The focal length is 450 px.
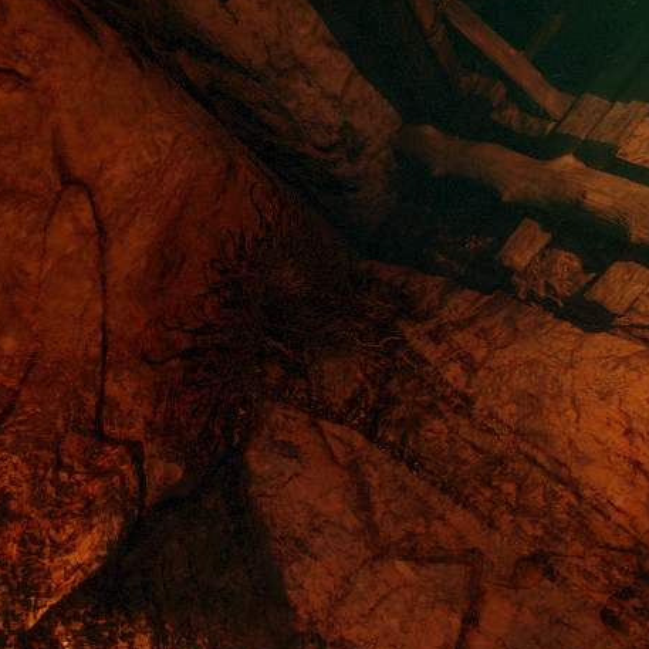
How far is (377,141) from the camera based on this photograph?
4.04 metres

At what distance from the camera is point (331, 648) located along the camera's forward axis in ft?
11.1

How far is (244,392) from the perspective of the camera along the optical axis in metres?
3.72

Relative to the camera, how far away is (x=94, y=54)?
2.59m

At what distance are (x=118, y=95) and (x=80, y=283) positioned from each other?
3.80 ft

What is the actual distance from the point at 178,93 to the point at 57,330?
1859mm

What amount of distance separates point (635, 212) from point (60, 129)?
3329 mm

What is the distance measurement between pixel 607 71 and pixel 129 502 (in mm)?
4785

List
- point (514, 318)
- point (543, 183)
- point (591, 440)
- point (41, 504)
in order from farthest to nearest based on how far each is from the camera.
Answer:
point (514, 318)
point (543, 183)
point (591, 440)
point (41, 504)

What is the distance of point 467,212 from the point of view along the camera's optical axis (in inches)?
166

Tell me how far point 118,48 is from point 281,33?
3.66ft

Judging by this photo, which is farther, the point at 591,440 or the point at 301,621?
the point at 301,621

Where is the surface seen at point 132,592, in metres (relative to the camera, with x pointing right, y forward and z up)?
(-1.36, 3.15, -1.90)

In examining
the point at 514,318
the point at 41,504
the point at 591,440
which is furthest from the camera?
the point at 514,318

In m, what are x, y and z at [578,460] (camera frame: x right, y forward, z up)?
(1.63, 2.97, -0.88)

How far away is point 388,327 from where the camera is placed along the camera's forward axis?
4.16m

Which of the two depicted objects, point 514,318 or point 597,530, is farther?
point 514,318

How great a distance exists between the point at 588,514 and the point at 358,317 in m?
2.31

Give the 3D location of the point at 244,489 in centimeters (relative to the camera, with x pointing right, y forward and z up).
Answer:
(-69, 389, -143)

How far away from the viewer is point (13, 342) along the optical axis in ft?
8.06

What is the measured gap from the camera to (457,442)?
3.38 m

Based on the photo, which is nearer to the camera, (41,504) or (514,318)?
(41,504)

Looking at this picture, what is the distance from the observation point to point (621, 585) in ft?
8.99
